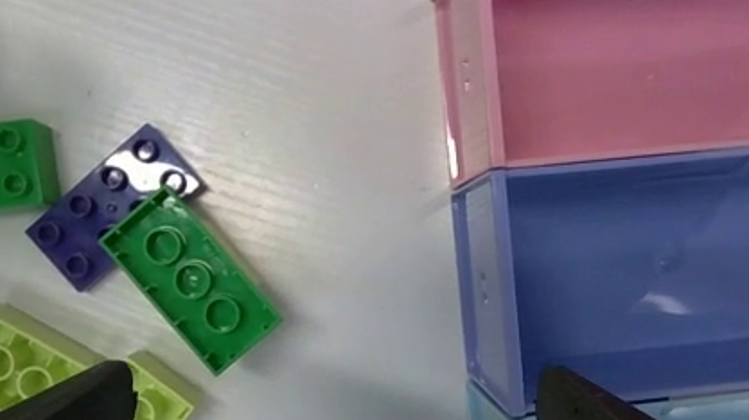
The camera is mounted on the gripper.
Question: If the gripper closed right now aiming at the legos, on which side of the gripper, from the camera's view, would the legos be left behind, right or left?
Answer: left

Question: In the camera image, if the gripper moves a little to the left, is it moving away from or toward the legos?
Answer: toward

